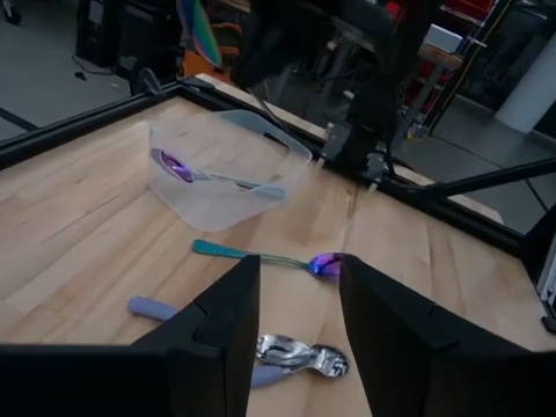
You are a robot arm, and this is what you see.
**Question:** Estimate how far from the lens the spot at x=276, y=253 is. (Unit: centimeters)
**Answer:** The spot at x=276, y=253 has a depth from the camera of 46 cm.

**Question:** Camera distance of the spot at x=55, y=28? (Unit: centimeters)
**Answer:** From the viewpoint of this photo, the spot at x=55, y=28 is 292 cm away.

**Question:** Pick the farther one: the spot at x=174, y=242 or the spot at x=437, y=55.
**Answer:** As for the spot at x=174, y=242 and the spot at x=437, y=55, the farther away is the spot at x=437, y=55.

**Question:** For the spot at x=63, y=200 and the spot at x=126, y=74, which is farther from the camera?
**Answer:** Given the spot at x=63, y=200 and the spot at x=126, y=74, the farther one from the lens is the spot at x=126, y=74.

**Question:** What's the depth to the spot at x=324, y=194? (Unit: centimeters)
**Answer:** From where the picture was taken, the spot at x=324, y=194 is about 63 cm away.

